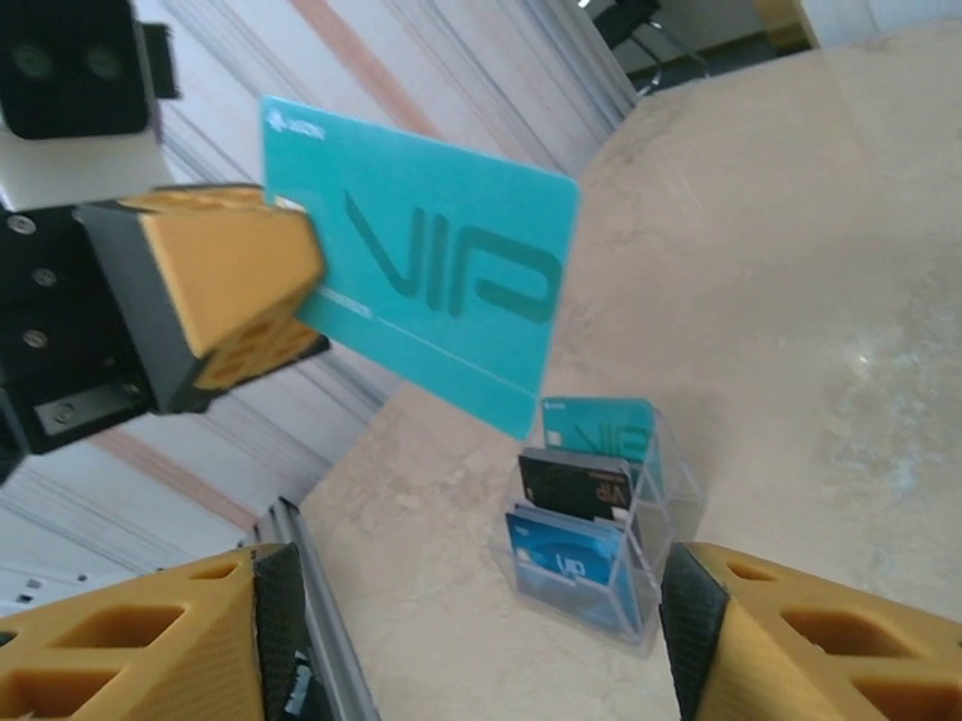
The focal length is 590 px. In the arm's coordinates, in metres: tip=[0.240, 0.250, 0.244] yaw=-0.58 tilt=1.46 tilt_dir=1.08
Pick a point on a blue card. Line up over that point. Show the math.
Blue card: pixel (445, 239)
Where the gripper would land: below the image
Error right in the image ≈ 0.016 m
Error up in the image ≈ 0.051 m
Image right, in the arm's axes = (cos(yaw), sin(yaw)) = (cos(-0.58), sin(-0.58)) = (0.836, -0.548)
Image up, in the arm's axes = (-sin(yaw), cos(yaw)) = (0.548, 0.836)
Move = error right × image right + error up × image up = 0.016 × (0.836, -0.548) + 0.051 × (0.548, 0.836) = (0.041, 0.034) m
Target = tip + move = (0.240, 0.250) + (0.041, 0.034) = (0.281, 0.284) m
Distance to move = √(0.041² + 0.034²) = 0.053 m
Lined up to begin with (within 0.02 m)? 0.053 ≥ 0.02, so no
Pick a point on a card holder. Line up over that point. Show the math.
Card holder: pixel (617, 607)
Where the gripper would land: below the image
Error right in the image ≈ -0.071 m
Error up in the image ≈ 0.118 m
Image right, in the arm's axes = (cos(yaw), sin(yaw)) = (cos(-0.58), sin(-0.58)) = (0.836, -0.548)
Image up, in the arm's axes = (-sin(yaw), cos(yaw)) = (0.548, 0.836)
Move = error right × image right + error up × image up = -0.071 × (0.836, -0.548) + 0.118 × (0.548, 0.836) = (0.005, 0.138) m
Target = tip + move = (0.240, 0.250) + (0.005, 0.138) = (0.245, 0.388) m
Distance to move = √(0.005² + 0.138²) = 0.138 m
Lined up to begin with (within 0.02 m)? 0.138 ≥ 0.02, so no
